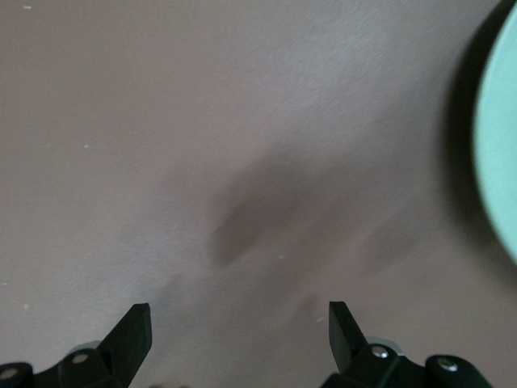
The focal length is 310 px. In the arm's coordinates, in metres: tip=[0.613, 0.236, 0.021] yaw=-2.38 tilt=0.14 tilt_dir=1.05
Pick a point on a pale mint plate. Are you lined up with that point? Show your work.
Pale mint plate: pixel (496, 109)
Going straight down, the gripper lands at: (247, 287)
Gap right in the picture ≈ 0.128 m
Gap up in the picture ≈ 0.102 m
Picture right, in the arm's axes = (cos(yaw), sin(yaw)) = (cos(-2.38), sin(-2.38)) = (-0.724, -0.690)
Picture up, in the arm's axes = (-sin(yaw), cos(yaw)) = (0.690, -0.724)
Move = gap right × picture right + gap up × picture up = 0.128 × (-0.724, -0.690) + 0.102 × (0.690, -0.724) = (-0.022, -0.162) m
New position = tip + move = (0.613, 0.236) + (-0.022, -0.162) = (0.591, 0.074) m
Length of the move = √((-0.022)² + (-0.162)²) = 0.163 m
Lined up (within 0.02 m)? 0.163 ≥ 0.02, so no
